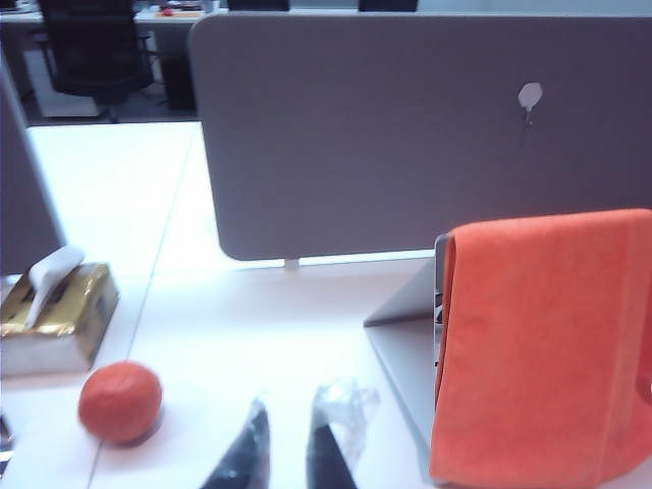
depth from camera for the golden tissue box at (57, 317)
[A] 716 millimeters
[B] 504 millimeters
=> B
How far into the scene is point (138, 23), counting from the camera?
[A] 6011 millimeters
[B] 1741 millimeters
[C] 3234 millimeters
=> C
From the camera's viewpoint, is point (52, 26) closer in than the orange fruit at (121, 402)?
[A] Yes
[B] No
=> B
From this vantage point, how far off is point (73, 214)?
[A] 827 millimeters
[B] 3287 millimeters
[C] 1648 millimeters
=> A
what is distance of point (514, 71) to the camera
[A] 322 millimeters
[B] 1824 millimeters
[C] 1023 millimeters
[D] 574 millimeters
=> D
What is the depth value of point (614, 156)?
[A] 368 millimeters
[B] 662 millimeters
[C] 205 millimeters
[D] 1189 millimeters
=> B
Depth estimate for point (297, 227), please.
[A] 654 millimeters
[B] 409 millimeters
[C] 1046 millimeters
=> A
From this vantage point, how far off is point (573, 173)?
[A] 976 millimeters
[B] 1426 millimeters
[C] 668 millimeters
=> C
